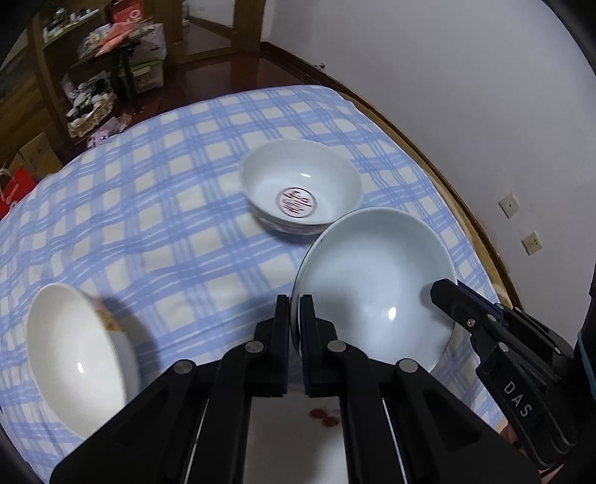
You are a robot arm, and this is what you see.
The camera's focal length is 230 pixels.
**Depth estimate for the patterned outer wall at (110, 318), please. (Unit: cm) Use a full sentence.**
Seen from the camera, the patterned outer wall at (110, 318) lies at a depth of 12.9 cm.

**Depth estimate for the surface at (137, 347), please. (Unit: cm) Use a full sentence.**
Seen from the camera, the surface at (137, 347) lies at a depth of 15.3 cm.

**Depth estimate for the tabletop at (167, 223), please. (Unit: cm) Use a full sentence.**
Seen from the camera, the tabletop at (167, 223) lies at a depth of 21.3 cm.

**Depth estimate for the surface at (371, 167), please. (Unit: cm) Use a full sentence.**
Seen from the camera, the surface at (371, 167) lies at a depth of 29.4 cm.

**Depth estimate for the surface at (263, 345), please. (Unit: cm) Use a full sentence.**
Seen from the camera, the surface at (263, 345) lies at a depth of 7.9 cm.

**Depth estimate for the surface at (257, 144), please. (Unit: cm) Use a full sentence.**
Seen from the camera, the surface at (257, 144) lies at a depth of 27.3 cm.

